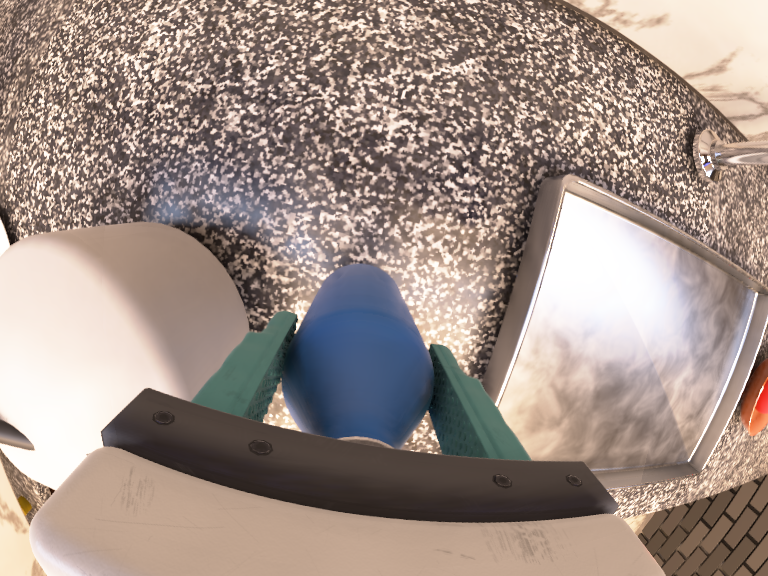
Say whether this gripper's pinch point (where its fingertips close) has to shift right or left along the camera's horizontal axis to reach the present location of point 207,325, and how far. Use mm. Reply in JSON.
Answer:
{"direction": "left", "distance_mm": 119}

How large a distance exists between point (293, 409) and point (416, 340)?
58 mm

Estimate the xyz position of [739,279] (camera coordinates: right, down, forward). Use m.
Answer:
(0.604, -0.014, 0.395)

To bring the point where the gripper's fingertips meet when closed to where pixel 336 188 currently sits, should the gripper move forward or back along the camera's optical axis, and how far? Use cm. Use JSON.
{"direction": "forward", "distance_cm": 16.6}

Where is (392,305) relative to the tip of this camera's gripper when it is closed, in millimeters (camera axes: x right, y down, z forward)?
(16, -24, -9)

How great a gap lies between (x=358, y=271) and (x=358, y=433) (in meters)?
0.155

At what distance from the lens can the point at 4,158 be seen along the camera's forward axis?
0.947 feet

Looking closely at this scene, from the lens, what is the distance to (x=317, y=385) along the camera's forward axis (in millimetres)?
121

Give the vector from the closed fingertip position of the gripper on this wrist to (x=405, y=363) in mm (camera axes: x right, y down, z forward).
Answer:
(20, -3, -48)

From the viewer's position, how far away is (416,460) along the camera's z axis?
0.227 ft

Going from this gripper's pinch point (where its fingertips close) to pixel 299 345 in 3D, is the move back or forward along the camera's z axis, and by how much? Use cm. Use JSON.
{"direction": "back", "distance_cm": 4.1}

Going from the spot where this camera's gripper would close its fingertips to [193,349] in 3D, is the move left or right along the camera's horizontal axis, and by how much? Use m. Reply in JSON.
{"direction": "left", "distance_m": 0.114}

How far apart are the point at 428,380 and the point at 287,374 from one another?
0.191 feet

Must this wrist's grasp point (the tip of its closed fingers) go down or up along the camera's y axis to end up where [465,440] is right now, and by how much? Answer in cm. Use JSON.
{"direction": "down", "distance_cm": 2.0}

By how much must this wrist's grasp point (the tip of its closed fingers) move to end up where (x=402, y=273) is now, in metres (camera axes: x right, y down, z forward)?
(0.031, -0.047, 0.189)

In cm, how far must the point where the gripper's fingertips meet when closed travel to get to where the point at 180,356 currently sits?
11.4

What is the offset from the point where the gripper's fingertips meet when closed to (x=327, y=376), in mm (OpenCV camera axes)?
(-8, -1, -61)

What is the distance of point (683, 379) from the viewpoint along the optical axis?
42.5cm

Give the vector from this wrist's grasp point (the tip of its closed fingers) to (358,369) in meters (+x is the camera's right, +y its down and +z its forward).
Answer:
(0.003, -0.004, -0.060)

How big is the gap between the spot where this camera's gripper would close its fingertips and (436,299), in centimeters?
21.1
